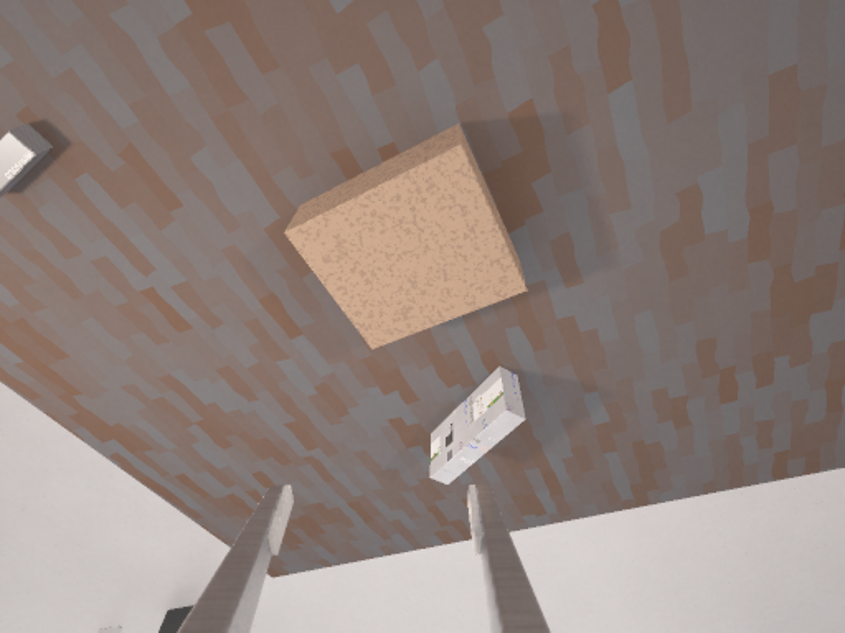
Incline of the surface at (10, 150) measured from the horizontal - 0 deg
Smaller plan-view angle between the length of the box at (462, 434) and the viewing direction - 30 deg
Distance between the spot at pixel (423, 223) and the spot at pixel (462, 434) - 23.4 cm
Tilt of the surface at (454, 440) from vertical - 0 deg
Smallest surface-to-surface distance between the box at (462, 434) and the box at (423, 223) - 10.6 cm
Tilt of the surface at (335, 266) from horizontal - 0 deg
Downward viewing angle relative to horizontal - 53 deg
